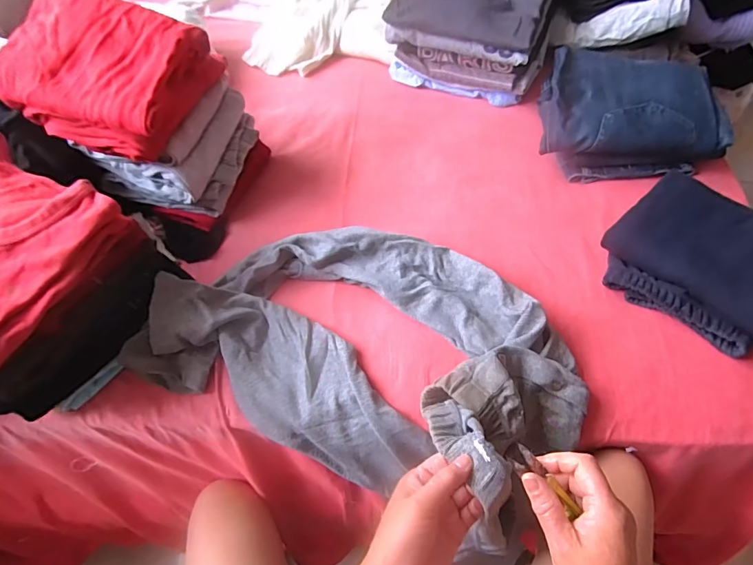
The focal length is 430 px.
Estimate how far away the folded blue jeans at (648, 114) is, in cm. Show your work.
Edges: (539, 116), (728, 118)
Physical size ~ 31.6 cm
Size in the image = sqrt((728 - 539)**2 + (118 - 116)**2) = 189 px
Distance = focal length * physical size / size in the image = 430 * 31.6 / 189 = 71.9 cm
